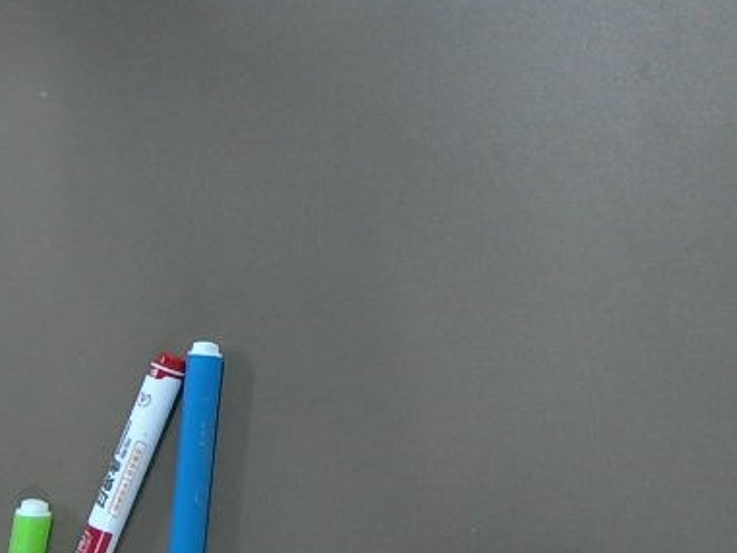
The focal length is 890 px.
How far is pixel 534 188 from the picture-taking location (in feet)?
1.290

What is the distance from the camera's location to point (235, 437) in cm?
39.8

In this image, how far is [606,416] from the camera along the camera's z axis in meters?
0.372

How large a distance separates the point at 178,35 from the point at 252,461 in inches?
8.01

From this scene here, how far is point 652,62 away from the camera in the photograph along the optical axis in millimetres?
394

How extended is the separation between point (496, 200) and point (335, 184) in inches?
2.88

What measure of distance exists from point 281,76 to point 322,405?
154 mm

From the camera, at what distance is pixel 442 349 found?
38.9cm

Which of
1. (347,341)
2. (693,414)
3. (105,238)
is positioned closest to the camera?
(693,414)

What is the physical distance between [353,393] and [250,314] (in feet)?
0.195

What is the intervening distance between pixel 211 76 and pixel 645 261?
21.7cm

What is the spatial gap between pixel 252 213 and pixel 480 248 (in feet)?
0.347

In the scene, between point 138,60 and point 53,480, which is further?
point 138,60

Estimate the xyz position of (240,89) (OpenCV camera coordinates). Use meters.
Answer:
(-0.059, -0.087, 0.424)

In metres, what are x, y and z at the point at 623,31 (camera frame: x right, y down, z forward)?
(0.114, -0.109, 0.398)

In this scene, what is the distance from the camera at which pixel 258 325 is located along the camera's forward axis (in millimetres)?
404

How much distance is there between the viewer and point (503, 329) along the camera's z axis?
386 mm

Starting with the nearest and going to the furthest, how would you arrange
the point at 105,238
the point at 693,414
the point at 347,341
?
the point at 693,414 → the point at 347,341 → the point at 105,238

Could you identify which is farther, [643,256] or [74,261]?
[74,261]

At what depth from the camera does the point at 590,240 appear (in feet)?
1.265

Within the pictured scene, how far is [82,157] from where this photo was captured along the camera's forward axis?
432mm

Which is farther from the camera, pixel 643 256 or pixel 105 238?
pixel 105 238

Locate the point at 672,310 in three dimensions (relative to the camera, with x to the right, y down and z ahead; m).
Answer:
(0.130, 0.014, 0.375)
